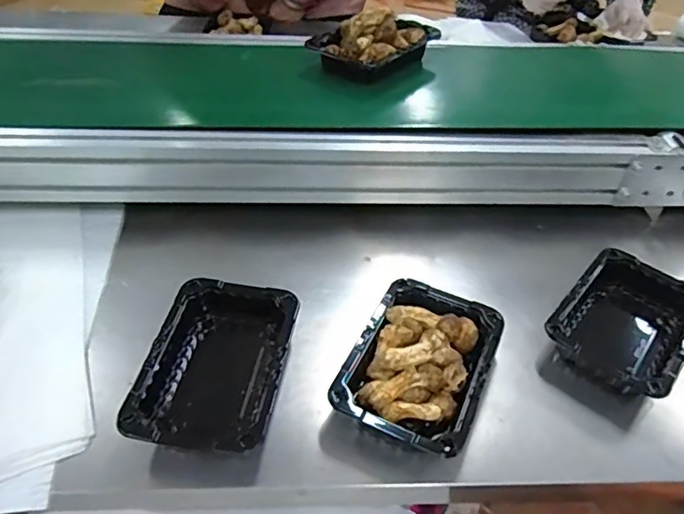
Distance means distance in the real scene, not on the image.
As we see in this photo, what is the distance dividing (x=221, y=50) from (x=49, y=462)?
0.656m

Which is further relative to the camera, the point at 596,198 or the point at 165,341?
the point at 596,198

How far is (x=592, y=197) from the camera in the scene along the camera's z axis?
2.432 feet

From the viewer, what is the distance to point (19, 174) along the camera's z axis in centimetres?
66.0

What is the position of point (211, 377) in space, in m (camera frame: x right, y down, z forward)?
(-0.134, 0.123, 0.565)

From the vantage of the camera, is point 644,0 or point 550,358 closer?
point 550,358

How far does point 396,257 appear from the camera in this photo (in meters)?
0.750

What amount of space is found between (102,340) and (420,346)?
0.330 metres

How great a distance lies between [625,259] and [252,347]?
17.76 inches

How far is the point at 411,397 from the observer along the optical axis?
522mm

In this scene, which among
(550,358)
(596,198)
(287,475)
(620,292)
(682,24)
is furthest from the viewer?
(682,24)

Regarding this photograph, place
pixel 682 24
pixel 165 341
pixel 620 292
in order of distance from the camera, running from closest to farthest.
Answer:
pixel 165 341
pixel 620 292
pixel 682 24

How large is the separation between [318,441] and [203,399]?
0.404ft

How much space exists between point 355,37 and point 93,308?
0.506 metres

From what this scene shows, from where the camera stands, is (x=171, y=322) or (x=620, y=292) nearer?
(x=171, y=322)

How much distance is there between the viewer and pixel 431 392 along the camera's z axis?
20.66 inches

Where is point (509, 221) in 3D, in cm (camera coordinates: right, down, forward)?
(22.9, -4.9, 75.9)

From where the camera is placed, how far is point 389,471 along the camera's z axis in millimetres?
494

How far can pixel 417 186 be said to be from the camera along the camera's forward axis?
73.3 centimetres

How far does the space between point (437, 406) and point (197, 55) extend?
674 millimetres

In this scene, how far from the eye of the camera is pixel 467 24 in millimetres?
1183

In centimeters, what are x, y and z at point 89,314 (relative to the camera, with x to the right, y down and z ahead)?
(-27.9, 6.4, 61.1)

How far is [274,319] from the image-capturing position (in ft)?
1.972
